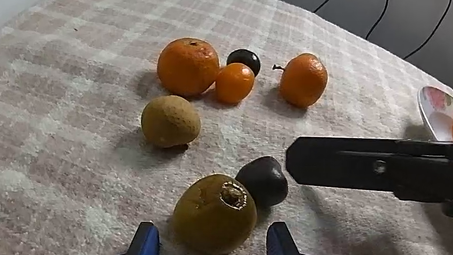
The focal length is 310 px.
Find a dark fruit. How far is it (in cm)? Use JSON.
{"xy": [262, 178], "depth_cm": 14.5}
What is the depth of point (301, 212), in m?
0.157
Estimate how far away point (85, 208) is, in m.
0.127
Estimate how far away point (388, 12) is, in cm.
45.3
